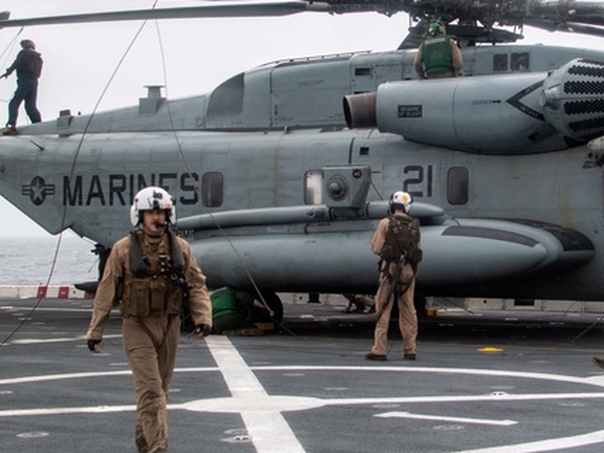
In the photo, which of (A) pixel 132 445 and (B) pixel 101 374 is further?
(B) pixel 101 374

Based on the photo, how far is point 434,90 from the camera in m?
18.0

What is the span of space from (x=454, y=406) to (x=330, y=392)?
151cm

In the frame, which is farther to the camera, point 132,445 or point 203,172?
point 203,172

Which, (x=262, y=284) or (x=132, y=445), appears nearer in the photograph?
(x=132, y=445)

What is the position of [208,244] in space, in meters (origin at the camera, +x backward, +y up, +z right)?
(-19.71, -0.29, -1.50)

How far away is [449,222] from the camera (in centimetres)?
1801

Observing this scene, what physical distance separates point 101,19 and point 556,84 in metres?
6.96

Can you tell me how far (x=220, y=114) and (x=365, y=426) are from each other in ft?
39.8

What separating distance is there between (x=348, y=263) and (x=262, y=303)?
91.7 inches

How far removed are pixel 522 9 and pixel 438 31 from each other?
1398 mm

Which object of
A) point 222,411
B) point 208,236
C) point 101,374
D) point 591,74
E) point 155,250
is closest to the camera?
point 155,250

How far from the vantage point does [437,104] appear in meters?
17.9

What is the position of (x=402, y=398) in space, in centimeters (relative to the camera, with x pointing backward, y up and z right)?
(-1136, -162, 96)

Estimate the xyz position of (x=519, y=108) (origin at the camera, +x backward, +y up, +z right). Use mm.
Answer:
(-17190, 1718, 3176)

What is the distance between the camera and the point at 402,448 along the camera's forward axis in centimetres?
880

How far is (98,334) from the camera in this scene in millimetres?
9030

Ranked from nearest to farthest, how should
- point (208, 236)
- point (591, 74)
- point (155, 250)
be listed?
point (155, 250), point (591, 74), point (208, 236)

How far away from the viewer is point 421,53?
1821cm

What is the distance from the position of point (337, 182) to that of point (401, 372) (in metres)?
6.10

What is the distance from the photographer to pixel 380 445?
8.93m

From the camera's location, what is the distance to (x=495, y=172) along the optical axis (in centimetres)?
1813

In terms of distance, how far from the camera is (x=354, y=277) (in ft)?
59.7
